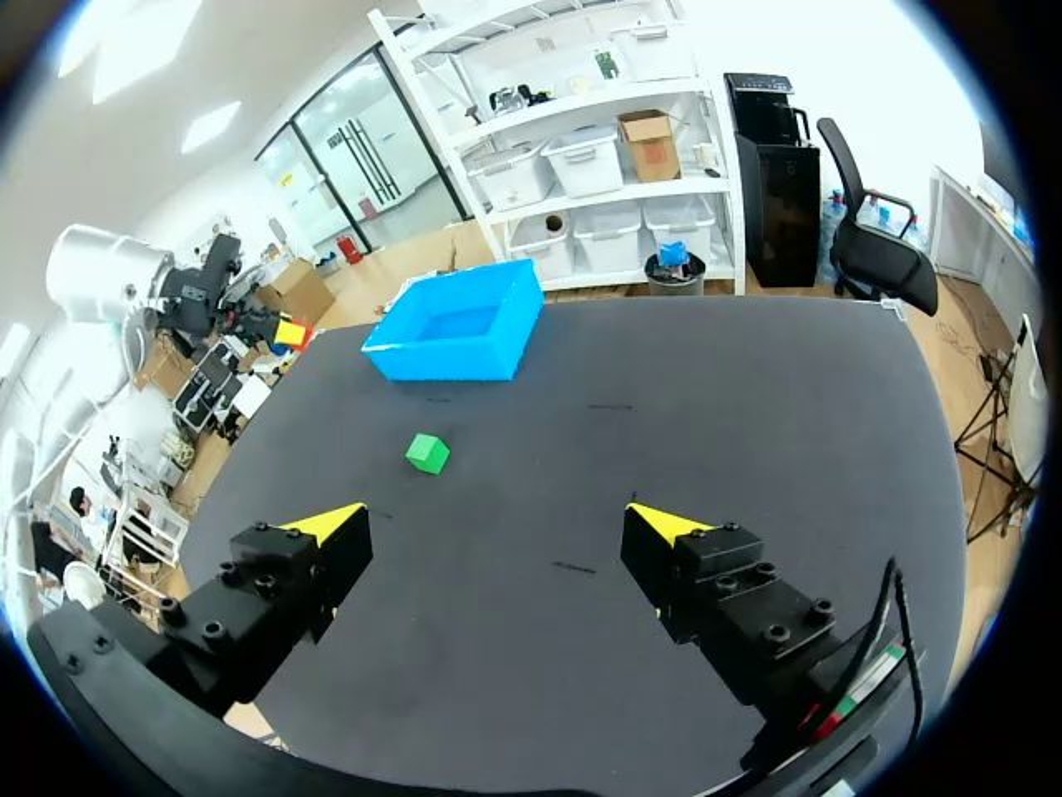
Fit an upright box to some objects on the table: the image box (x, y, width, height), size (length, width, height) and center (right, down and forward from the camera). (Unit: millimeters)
1. green cube: [405, 433, 45, 42]; [34, 31, 27]; [-108, 63, 362] mm

